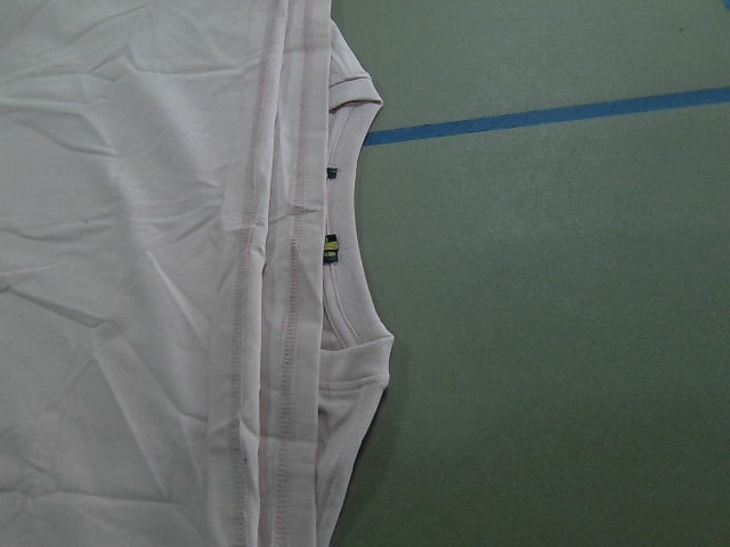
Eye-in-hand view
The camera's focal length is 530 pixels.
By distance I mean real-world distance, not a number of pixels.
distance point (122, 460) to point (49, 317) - 100mm.
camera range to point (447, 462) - 239mm.
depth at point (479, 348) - 257mm.
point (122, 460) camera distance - 260mm.
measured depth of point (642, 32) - 319mm.
